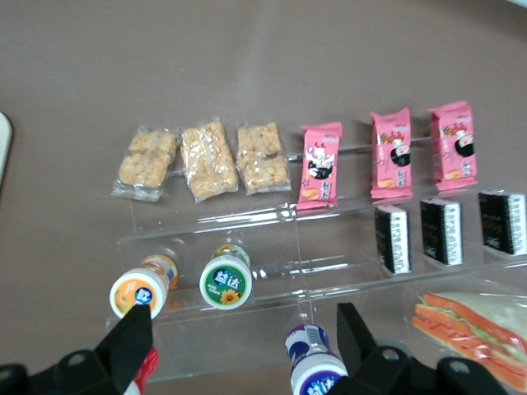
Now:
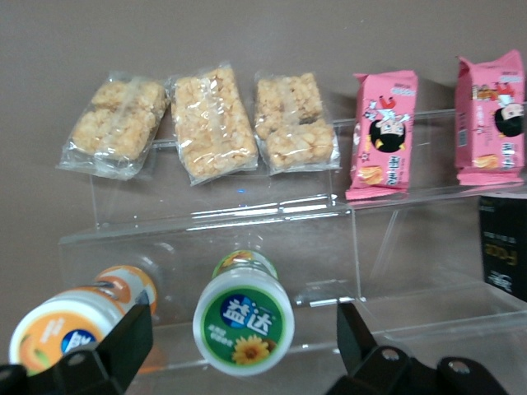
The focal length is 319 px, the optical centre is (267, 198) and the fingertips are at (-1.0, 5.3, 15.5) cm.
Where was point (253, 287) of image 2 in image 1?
[229, 265]
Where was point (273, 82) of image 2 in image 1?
[248, 130]
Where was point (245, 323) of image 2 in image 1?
[226, 283]
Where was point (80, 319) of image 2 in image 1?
[143, 282]
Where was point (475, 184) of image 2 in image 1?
[381, 197]
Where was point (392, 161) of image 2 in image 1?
[324, 185]
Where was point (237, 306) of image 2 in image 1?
[222, 274]
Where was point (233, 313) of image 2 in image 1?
[220, 278]
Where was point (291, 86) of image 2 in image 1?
[260, 133]
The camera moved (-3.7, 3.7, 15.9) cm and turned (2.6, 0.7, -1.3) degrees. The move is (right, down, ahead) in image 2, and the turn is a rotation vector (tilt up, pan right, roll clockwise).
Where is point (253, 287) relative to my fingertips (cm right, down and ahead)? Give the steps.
Same point in image 1: (229, 265)
Lens distortion: small
With the camera's turn undone = (229, 265) rotated by (-2.6, -0.7, 1.3) degrees = (223, 279)
Disparity in x = 223 - 253 = -30 px
Pixels from centre = 223 - 267 = -44 px
Depth = (focal length × move right - pixels from centre × move ahead) / disparity = (319 × (-3.7) - (-44) × 15.9) / (-30) = (-1180.3 - (-699.6)) / (-30) = -480.7 / (-30) = 16.0 cm
Right of the camera = (x - centre x) × depth / focal length = (253 - 267) × 16.0 / 319 = -0.7 cm
Down from the camera = (y - centre y) × depth / focal length = (287 - 198) × 16.0 / 319 = 4.5 cm
Offset = (right, down, depth) - fingertips = (-0.7, 4.5, 16.0) - (-1.0, 5.3, 15.5) = (0.3, -0.8, 0.5) cm
Between the fingers? maybe
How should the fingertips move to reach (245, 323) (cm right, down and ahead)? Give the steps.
Same point in image 1: (226, 283)
Lens distortion: small
With the camera's turn undone = (226, 283) rotated by (-2.6, -0.7, 1.3) degrees = (219, 298)
Disparity in x = 219 - 245 = -26 px
Pixels from centre = 219 - 267 = -48 px
Depth = (focal length × move right - pixels from centre × move ahead) / disparity = (319 × (-3.7) - (-48) × 15.9) / (-26) = (-1180.3 - (-763.2)) / (-26) = -417.1 / (-26) = 16.0 cm
Right of the camera = (x - centre x) × depth / focal length = (245 - 267) × 16.0 / 319 = -1.1 cm
Down from the camera = (y - centre y) × depth / focal length = (323 - 198) × 16.0 / 319 = 6.3 cm
Offset = (right, down, depth) - fingertips = (-1.1, 6.3, 16.0) - (-1.0, 5.3, 15.5) = (-0.1, 1.0, 0.5) cm
Between the fingers? maybe
